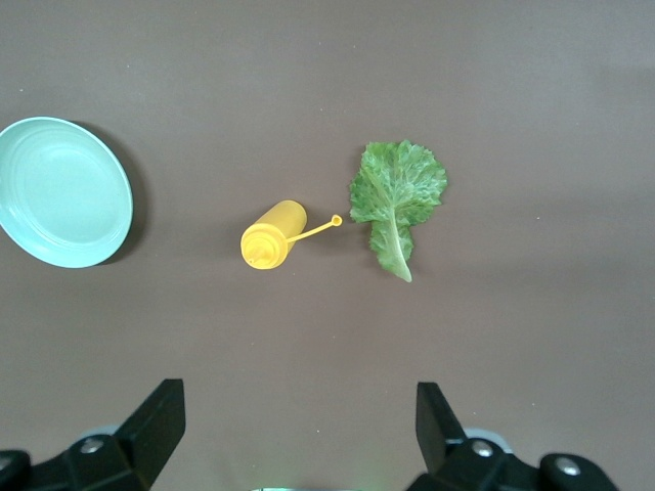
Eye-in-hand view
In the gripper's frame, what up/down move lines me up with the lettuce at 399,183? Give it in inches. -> up 4
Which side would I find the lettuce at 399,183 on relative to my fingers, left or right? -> right
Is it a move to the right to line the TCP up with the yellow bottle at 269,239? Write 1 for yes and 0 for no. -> 0
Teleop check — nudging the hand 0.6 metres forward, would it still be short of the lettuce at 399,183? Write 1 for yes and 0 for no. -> 0
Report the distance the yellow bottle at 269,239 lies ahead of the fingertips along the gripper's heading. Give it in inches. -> 9
